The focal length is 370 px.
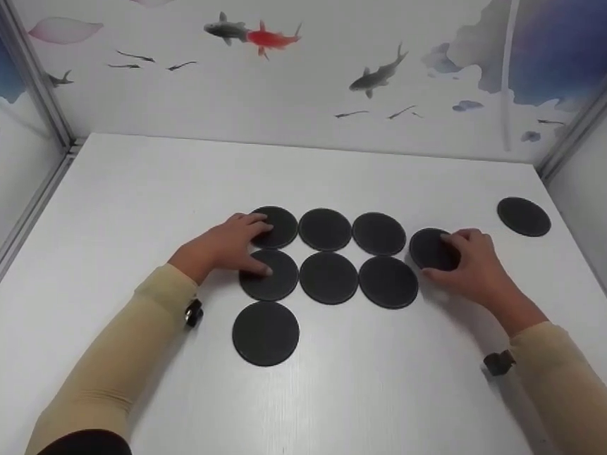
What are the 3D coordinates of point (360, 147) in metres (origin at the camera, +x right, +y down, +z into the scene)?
(0.144, -0.202, 0.952)

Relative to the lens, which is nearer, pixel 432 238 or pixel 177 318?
pixel 177 318

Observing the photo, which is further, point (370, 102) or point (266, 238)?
point (370, 102)

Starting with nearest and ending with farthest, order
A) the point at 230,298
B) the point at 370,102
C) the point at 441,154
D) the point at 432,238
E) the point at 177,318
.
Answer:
the point at 177,318 → the point at 230,298 → the point at 432,238 → the point at 370,102 → the point at 441,154

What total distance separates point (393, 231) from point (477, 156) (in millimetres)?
366

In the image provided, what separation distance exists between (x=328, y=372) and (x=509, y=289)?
0.309 meters

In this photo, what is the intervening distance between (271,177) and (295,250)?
602mm

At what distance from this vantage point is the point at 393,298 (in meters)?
0.686

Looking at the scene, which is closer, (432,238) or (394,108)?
(432,238)

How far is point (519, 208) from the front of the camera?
0.862m

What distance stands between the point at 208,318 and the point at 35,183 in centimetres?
54.4

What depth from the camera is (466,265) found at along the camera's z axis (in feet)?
2.078

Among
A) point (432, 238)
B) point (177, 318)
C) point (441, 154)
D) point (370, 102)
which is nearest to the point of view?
point (177, 318)

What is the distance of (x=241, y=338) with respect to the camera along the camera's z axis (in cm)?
61.3

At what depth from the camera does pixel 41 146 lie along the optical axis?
32.88 inches

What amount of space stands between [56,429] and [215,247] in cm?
31.2

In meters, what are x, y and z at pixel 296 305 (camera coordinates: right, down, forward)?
(-0.012, 0.137, 0.661)

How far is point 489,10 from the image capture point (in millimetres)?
696

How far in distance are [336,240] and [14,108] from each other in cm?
71.4

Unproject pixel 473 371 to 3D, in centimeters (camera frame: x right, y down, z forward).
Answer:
(27.2, 23.0, 61.8)

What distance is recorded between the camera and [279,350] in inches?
23.83

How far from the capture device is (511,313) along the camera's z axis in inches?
22.74

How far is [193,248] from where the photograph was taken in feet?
1.954
